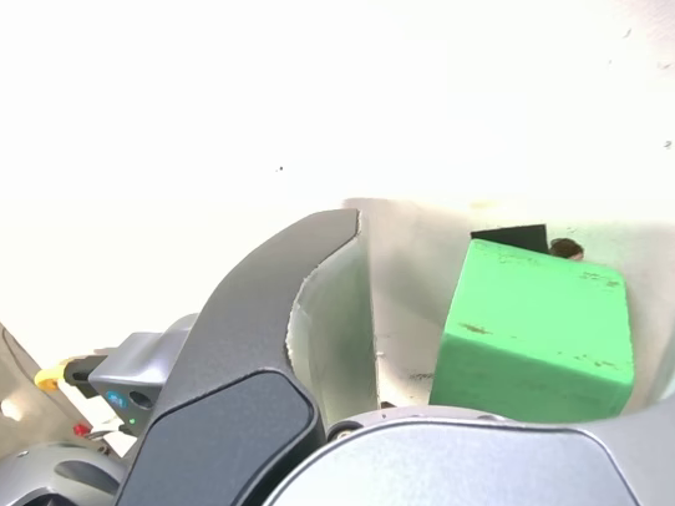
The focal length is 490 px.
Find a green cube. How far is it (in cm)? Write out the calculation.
Location: (539, 334)
Edges: (447, 320), (632, 355)
Size in pixels = sqrt((632 - 447)**2 + (355 - 320)**2) = 188 px
Physical size ~ 4.0 cm
Depth = focal length * physical size / size in pixels = 490 * 4.0 / 188 = 10.4 cm
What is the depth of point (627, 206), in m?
0.117
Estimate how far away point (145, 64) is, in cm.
14.1
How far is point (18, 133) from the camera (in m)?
0.177
